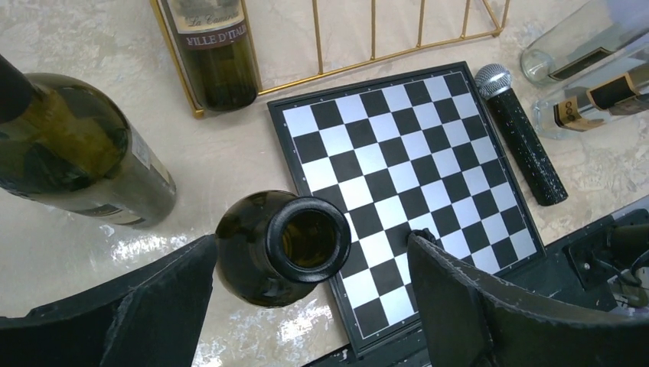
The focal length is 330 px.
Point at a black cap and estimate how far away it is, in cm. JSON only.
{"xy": [17, 88], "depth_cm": 13.9}
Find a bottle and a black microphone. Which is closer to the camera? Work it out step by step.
Bottle: pixel (79, 164), depth ≈ 17.5 cm
Black microphone: pixel (494, 76), depth ≈ 47.9 cm
Compare the depths: 17.5 < 47.9
Closer to the camera: bottle
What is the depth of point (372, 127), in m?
0.433
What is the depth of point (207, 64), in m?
0.323
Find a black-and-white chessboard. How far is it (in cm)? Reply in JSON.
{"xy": [390, 144], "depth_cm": 43.5}
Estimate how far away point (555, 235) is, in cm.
50.4
